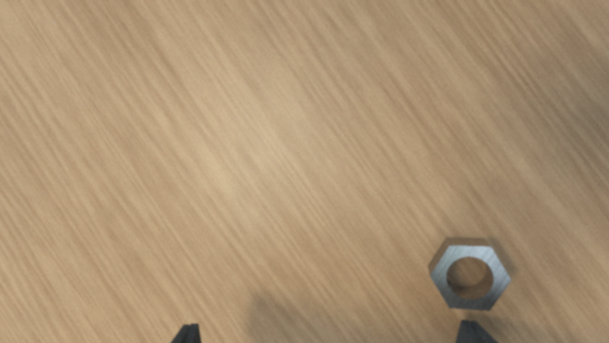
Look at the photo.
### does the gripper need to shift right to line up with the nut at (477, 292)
Yes

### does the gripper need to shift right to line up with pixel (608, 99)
Yes

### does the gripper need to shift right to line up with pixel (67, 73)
No

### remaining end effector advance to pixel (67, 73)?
69 millimeters

